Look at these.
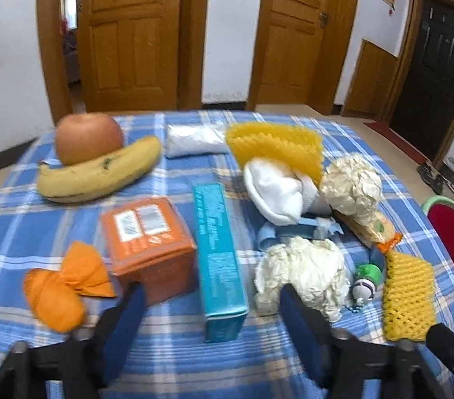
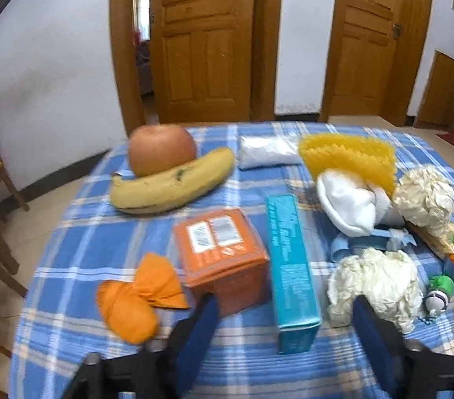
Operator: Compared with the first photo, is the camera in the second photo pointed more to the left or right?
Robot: left
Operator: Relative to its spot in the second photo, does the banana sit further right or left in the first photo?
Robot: left
